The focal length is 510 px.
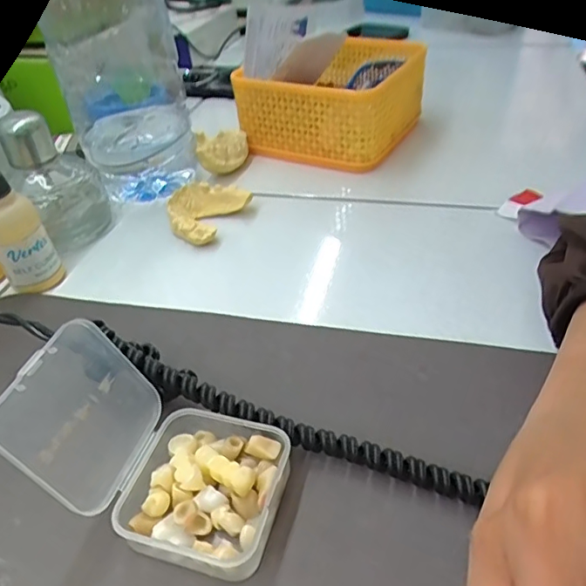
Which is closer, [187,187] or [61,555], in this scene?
[61,555]

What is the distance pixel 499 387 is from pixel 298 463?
9.8 cm

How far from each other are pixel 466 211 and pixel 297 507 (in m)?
0.236

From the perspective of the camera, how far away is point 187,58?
0.627m

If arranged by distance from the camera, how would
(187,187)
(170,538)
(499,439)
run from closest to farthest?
(170,538) < (499,439) < (187,187)

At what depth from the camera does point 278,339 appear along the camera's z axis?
26.9 cm

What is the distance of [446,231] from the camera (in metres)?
0.338

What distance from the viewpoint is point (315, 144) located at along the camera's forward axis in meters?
0.410

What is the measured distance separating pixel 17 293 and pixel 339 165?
24.9 cm

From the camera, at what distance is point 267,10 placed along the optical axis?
406 mm

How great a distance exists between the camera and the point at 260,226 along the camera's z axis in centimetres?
37.2

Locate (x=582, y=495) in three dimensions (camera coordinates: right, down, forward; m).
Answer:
(0.065, 0.045, 0.115)

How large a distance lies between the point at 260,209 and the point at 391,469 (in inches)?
8.94

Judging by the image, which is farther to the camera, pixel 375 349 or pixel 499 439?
pixel 375 349

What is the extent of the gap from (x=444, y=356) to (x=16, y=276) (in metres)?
0.251

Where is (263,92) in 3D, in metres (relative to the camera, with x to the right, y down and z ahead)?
(-0.023, -0.156, 0.402)

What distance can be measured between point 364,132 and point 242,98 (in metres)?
0.107

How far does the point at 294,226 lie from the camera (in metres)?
0.367

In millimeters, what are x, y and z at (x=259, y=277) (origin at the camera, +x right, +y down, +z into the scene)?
(-25, -11, 386)

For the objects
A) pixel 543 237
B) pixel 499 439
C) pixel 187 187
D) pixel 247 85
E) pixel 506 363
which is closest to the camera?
pixel 499 439

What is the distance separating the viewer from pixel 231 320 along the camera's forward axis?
284 mm

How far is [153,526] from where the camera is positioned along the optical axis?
190mm

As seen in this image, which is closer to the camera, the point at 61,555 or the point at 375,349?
the point at 61,555
